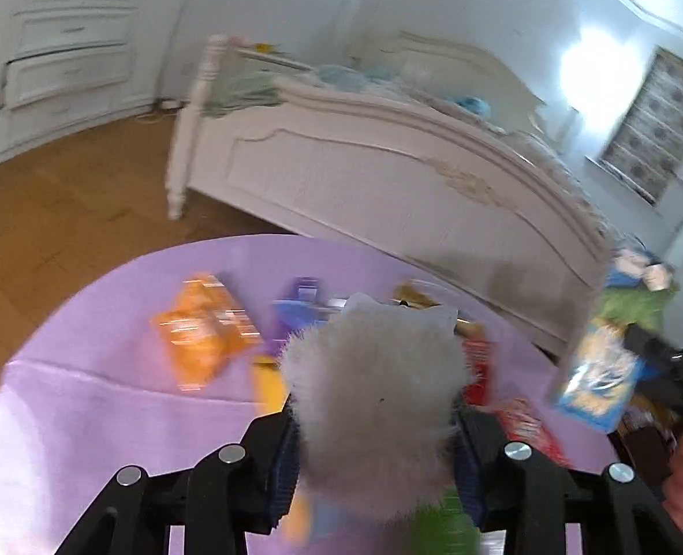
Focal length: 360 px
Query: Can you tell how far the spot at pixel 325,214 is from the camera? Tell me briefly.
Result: The spot at pixel 325,214 has a depth from the camera of 119.4 cm.
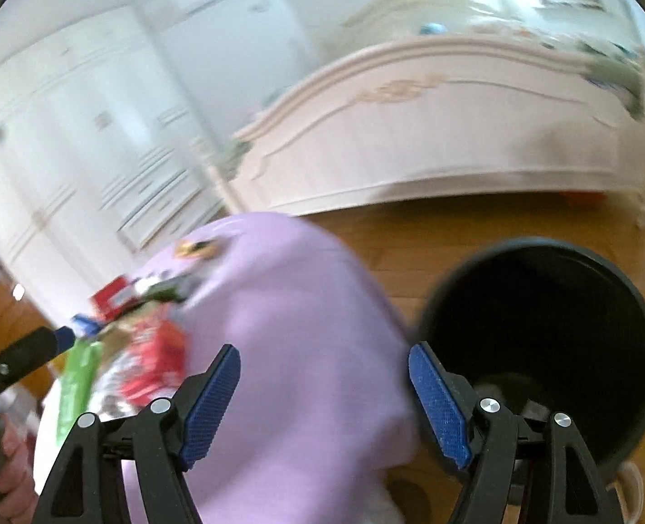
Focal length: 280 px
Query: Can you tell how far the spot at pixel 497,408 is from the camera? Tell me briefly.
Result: The spot at pixel 497,408 has a depth from the camera of 6.4 cm.
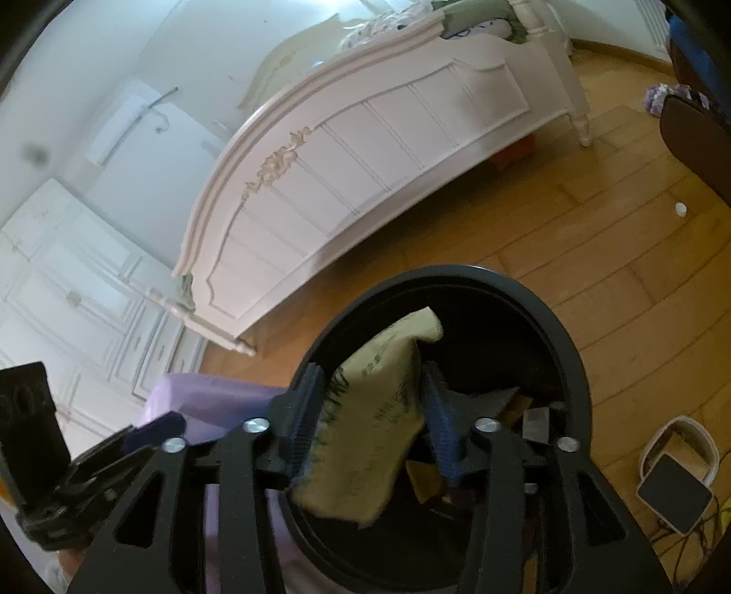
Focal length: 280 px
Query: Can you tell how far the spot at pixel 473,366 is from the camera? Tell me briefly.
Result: The spot at pixel 473,366 has a depth from the camera of 34.0 cm.
